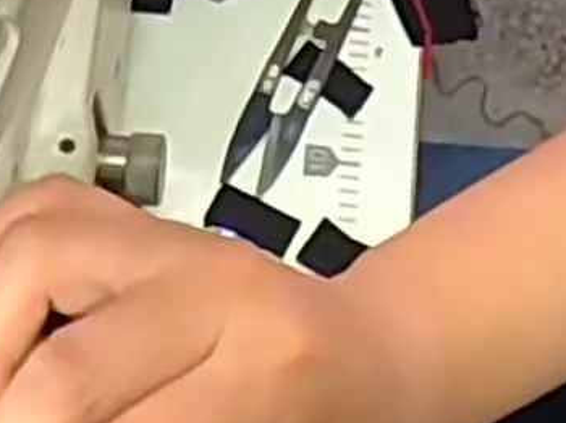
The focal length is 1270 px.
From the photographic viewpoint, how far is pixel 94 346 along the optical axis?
262 millimetres

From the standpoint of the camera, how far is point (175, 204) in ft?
1.389

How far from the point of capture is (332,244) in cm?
42.1

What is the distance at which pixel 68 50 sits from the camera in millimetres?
351

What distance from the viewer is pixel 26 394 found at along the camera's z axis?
0.851ft

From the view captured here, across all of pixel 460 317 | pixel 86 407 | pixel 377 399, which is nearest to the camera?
pixel 86 407

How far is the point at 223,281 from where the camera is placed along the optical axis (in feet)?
0.934

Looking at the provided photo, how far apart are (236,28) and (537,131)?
92.2 cm

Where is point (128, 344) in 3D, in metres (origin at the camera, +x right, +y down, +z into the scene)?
(-0.032, 0.028, 0.264)

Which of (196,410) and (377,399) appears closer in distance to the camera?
(196,410)

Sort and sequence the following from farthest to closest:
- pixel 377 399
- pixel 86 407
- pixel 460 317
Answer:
pixel 460 317 > pixel 377 399 > pixel 86 407

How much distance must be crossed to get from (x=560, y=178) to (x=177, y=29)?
0.158 metres

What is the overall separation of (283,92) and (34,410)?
20.3 cm

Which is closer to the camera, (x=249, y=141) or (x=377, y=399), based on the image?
(x=377, y=399)

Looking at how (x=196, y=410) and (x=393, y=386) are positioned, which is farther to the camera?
(x=393, y=386)

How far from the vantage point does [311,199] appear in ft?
1.397

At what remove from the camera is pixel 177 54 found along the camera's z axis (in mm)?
443

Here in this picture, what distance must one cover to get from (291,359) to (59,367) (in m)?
0.049

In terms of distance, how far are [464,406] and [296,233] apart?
4.37 inches

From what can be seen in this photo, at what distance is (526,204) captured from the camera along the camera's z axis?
34.6 cm

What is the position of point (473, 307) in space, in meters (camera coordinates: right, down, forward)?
(0.049, 0.025, 0.327)

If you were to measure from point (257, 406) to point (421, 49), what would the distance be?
21.3cm

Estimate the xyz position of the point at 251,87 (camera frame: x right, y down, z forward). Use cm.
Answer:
(-1.1, -4.2, 43.7)
